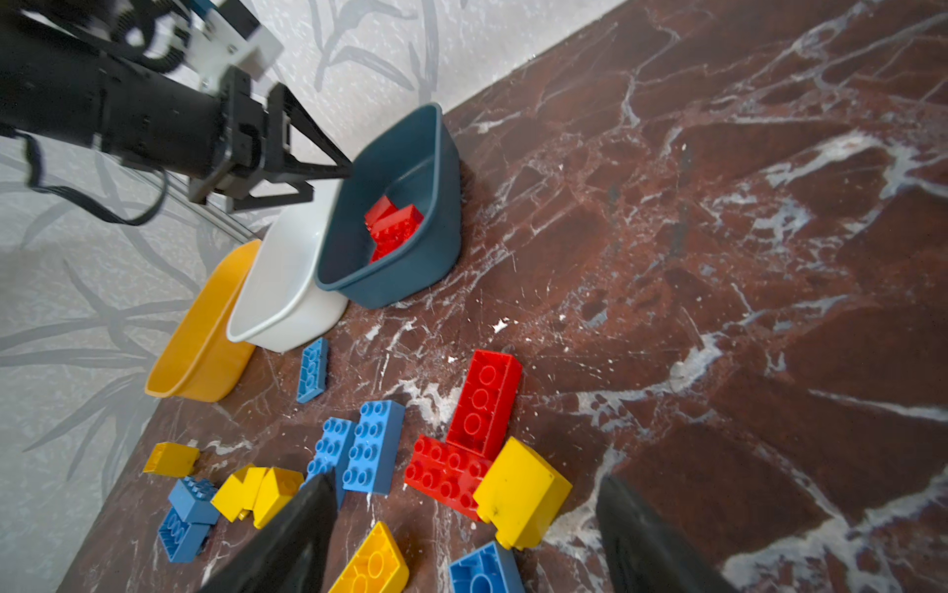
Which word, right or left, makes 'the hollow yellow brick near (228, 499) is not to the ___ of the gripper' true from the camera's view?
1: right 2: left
1: right
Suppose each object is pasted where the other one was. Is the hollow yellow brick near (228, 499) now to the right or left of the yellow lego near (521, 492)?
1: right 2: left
1: right
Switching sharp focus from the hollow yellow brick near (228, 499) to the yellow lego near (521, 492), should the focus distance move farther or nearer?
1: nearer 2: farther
1: nearer
